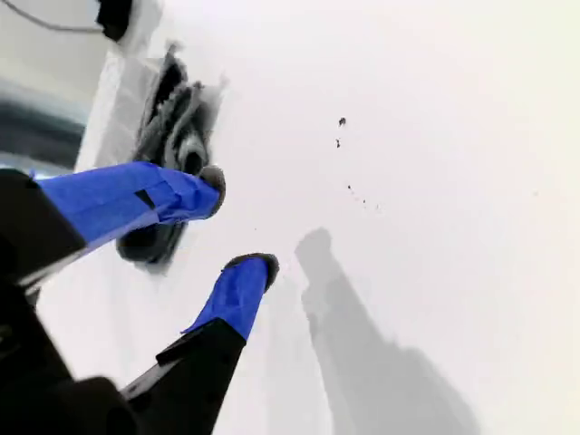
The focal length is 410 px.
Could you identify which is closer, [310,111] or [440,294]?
[440,294]

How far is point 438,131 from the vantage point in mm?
113

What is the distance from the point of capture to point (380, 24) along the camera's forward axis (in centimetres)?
14.2

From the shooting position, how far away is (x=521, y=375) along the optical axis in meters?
0.083

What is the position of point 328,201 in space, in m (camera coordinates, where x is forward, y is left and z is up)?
(0.138, -0.012, 0.005)

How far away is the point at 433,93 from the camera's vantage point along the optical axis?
4.61 inches

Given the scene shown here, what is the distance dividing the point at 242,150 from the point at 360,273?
0.094 m

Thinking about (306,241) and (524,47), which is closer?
(524,47)

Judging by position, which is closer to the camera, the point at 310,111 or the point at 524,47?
the point at 524,47

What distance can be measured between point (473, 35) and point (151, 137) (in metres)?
0.163

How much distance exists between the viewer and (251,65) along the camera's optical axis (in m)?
0.203

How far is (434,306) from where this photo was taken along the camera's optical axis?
0.101 metres

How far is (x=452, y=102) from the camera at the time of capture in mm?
112

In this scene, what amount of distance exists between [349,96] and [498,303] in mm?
85

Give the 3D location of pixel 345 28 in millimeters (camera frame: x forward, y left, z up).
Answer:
(156, -20, 71)

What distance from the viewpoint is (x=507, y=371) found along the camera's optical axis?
0.085m

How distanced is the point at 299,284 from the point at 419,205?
0.161 feet

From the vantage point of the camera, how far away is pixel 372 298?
114 mm

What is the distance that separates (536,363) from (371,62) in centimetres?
10.3

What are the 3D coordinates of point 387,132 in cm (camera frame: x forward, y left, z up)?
(12.6, -2.9, 2.6)
